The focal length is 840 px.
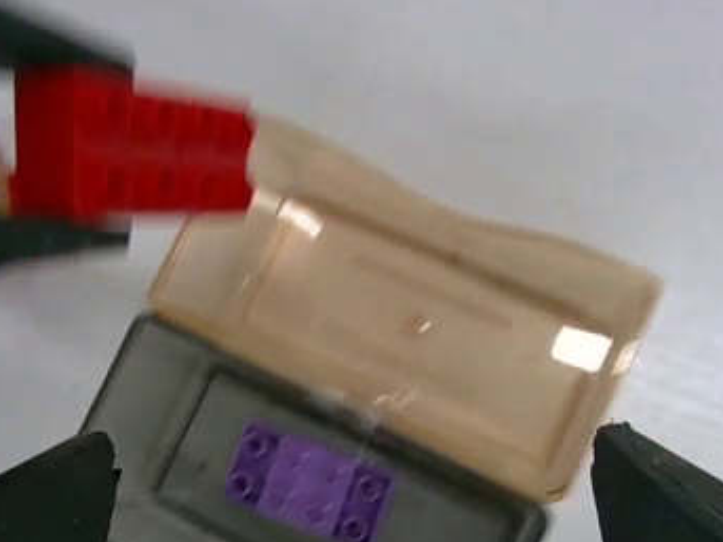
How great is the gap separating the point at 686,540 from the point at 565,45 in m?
0.288

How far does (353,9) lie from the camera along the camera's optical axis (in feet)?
1.238

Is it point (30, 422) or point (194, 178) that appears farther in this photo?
point (30, 422)

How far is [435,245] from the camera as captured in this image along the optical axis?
1.130 ft

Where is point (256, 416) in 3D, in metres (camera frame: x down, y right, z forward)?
(0.061, -0.043, 0.343)

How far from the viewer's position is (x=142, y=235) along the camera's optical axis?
372 millimetres

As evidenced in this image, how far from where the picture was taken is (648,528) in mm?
114

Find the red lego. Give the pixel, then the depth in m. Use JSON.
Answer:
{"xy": [127, 144], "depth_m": 0.191}

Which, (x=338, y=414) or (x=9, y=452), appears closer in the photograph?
(x=338, y=414)

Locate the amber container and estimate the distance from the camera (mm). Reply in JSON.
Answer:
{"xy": [420, 323], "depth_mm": 339}

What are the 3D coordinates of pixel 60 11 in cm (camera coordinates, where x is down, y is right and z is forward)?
(-12.2, -14.3, 40.8)

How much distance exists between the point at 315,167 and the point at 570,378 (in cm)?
13.9

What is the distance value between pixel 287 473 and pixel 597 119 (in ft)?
0.620

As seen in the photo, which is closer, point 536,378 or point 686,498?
point 686,498

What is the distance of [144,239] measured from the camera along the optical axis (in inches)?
14.62

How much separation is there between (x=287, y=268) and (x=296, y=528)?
0.107 meters

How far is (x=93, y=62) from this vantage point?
0.185 metres

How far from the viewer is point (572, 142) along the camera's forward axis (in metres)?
0.344

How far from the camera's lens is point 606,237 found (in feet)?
1.090
